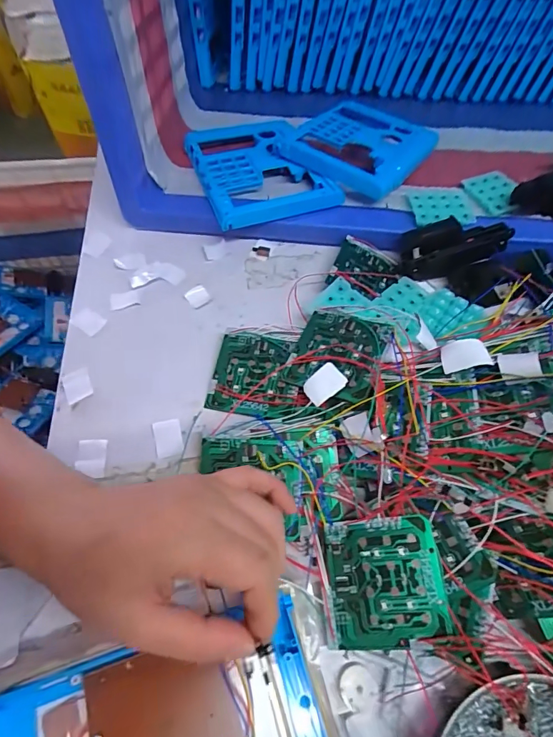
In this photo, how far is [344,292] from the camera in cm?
37.3

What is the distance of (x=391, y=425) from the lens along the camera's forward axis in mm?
281

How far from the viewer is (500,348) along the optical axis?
26.0 centimetres

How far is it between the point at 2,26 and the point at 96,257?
144.3 cm

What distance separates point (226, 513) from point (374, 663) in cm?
15.0

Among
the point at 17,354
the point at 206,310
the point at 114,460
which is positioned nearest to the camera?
the point at 114,460

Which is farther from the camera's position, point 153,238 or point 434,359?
point 153,238

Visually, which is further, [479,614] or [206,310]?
[206,310]

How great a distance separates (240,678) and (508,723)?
15.7cm

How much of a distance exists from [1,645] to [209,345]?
0.808 ft

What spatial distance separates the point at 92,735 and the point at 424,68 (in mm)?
728

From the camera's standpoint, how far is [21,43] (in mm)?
1288

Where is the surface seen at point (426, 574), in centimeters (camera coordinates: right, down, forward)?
(9.1, 12.5, 24.8)

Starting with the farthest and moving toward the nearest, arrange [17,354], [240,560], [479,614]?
1. [17,354]
2. [479,614]
3. [240,560]

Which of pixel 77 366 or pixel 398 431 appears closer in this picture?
pixel 398 431

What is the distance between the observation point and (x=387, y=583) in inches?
9.95

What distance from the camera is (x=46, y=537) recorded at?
0.203 meters

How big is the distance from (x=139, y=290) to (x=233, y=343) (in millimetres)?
117

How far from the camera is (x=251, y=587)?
18.3 cm

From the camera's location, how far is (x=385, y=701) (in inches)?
9.57

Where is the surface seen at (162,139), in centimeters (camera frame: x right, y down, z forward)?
(-12.1, -24.3, 43.6)

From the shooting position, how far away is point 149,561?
179mm

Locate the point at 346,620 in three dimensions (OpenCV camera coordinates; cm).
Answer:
(4.3, 15.5, 25.3)
